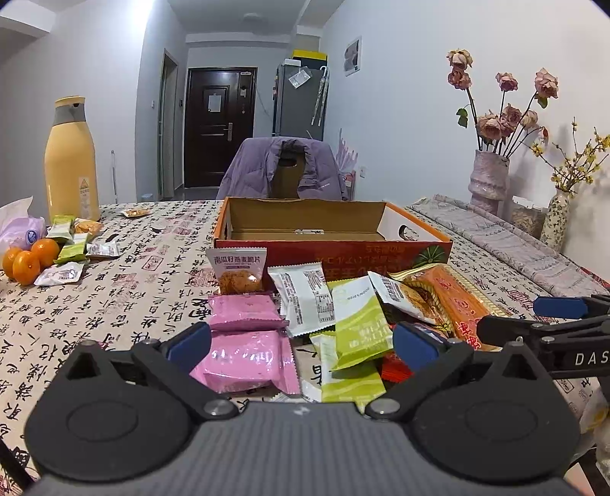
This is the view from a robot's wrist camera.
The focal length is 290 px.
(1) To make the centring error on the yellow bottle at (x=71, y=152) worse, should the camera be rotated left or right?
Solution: right
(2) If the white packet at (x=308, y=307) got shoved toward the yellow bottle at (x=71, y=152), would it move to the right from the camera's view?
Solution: no
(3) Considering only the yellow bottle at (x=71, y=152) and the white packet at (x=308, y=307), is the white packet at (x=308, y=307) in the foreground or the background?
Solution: the foreground
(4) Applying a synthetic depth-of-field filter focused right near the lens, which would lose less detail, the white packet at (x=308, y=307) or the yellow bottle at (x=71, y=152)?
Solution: the white packet
